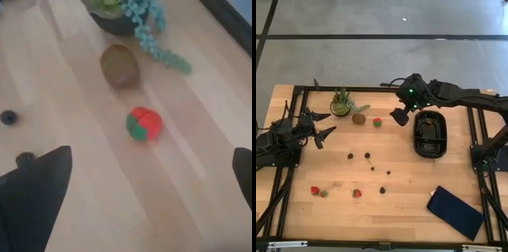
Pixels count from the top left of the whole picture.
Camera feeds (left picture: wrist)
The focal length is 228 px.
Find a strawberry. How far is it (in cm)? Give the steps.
Location: (143, 124)
Opposite edges: (126, 123), (162, 123)
Size in pixels = 162 - 126 = 36 px
Real size ≈ 4.7 cm
Depth = focal length · real size / size in pixels = 228 · 4.7 / 36 = 29.8 cm
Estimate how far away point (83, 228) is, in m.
0.289
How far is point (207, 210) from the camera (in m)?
0.274
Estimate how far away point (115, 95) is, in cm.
34.5
